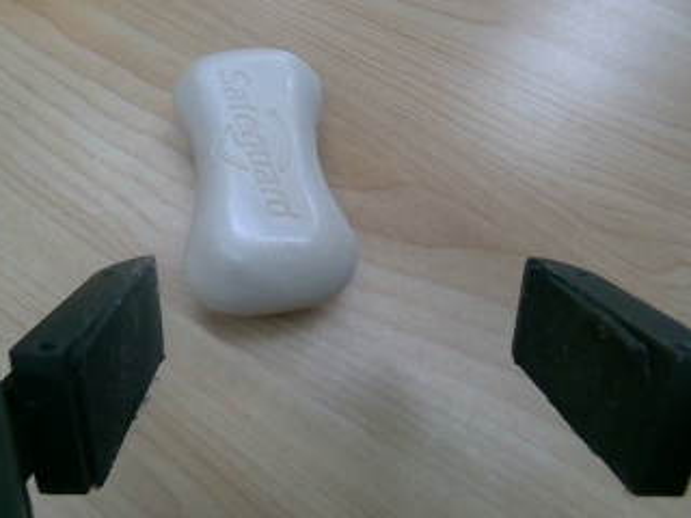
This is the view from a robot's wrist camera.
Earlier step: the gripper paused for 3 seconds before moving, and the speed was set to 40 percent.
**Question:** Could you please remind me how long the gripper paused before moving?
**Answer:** The gripper paused for 3 seconds before moving.

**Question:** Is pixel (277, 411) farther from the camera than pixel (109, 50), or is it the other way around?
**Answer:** pixel (109, 50)

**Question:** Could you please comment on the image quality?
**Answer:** Slightly soft and grainy, with dim lighting.

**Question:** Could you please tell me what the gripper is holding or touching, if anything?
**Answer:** The gripper does not appear to be holding anything.

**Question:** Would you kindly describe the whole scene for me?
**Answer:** A white bar of soap with "Safeguard" pressed into it lies on a light wood-grain surface. Two dark gripper fingers come into view from the left and right edges, with an open gap between them.

